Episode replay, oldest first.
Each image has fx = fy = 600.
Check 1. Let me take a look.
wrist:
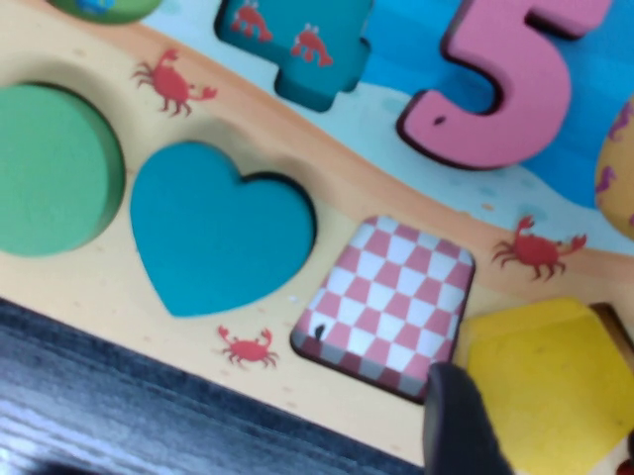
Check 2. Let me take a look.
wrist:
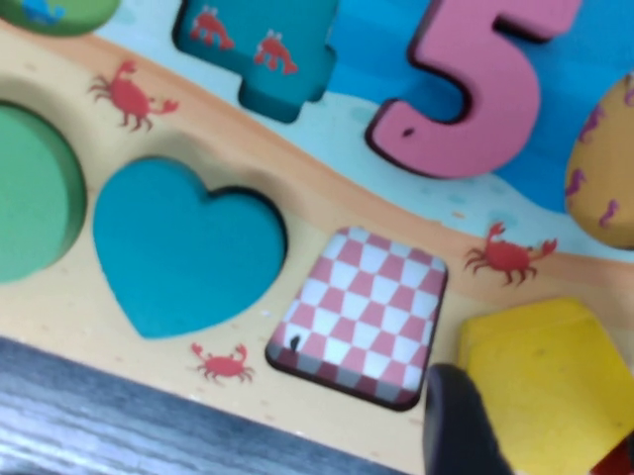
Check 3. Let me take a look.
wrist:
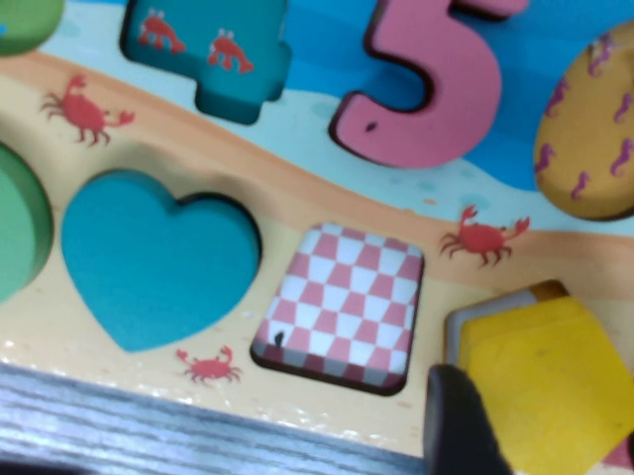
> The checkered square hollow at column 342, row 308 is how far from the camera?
~10 cm.
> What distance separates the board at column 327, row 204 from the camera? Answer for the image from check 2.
~9 cm.
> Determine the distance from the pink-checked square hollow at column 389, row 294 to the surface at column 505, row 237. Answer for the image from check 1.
~2 cm.
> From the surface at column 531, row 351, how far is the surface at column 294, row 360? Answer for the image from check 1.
~4 cm.
